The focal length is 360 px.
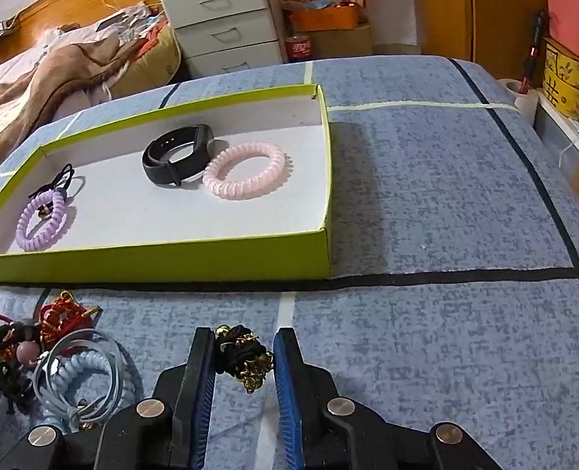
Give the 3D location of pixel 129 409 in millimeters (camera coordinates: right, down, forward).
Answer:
(-36, 41, 69)

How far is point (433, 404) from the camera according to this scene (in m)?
0.117

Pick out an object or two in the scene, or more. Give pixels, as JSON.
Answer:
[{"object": "black-and-gold beaded bracelet", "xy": [248, 356]}]

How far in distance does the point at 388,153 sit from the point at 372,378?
0.149 m

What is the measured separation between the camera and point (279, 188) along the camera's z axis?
0.705 feet

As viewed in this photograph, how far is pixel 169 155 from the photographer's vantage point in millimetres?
268

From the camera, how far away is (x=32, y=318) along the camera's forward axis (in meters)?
0.174

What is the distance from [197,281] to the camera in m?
0.174

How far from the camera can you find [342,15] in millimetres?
1294

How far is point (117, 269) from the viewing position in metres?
0.169

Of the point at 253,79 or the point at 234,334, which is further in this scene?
the point at 253,79

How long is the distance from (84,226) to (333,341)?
191 millimetres

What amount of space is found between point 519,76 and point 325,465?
1.128 metres

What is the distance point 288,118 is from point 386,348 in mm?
186

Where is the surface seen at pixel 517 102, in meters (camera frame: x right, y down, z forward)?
(0.631, -0.361, 0.778)

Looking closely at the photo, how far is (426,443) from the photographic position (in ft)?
0.220

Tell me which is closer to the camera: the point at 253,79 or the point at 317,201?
the point at 317,201

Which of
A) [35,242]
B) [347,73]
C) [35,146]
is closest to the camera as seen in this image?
[35,242]
